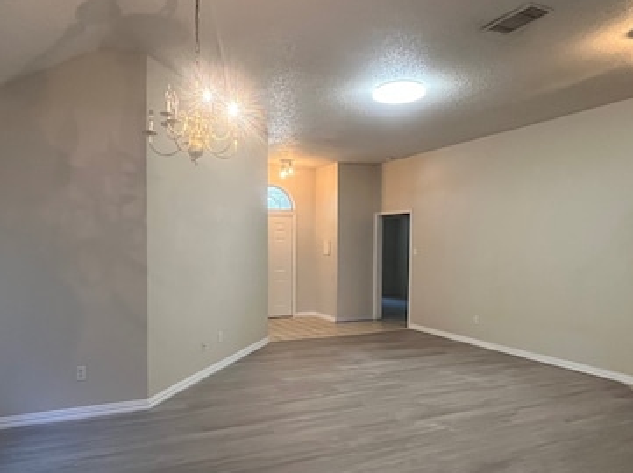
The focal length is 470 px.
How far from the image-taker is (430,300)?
298 inches

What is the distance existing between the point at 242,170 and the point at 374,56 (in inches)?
94.3

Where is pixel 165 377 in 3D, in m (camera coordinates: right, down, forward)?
(-1.34, 1.25, 3.98)

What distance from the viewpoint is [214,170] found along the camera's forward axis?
4904mm

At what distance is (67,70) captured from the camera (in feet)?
11.3

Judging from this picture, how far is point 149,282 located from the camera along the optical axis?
372 cm

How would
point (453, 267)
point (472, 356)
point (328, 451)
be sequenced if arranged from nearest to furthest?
1. point (328, 451)
2. point (472, 356)
3. point (453, 267)

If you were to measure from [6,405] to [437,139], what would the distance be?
5.82 m

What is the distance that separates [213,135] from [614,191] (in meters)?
4.31

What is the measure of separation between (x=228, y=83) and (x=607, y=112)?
3.90 m

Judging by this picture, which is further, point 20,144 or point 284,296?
point 284,296

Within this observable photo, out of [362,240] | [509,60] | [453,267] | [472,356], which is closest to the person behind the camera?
[509,60]

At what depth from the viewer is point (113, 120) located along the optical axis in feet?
11.7

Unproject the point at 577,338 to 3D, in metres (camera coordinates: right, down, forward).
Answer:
(2.84, 1.15, 5.45)

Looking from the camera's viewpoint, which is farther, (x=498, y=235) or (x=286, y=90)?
(x=498, y=235)

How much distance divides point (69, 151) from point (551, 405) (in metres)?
4.47

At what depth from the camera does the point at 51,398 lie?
3372 mm

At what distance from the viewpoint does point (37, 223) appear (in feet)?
10.9

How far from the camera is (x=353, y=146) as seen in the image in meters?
6.97

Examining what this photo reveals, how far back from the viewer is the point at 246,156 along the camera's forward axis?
18.6 ft

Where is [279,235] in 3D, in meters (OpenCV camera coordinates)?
(-0.72, 0.00, 8.57)

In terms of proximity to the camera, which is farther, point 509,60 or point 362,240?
point 362,240

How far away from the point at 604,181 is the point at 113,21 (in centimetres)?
490
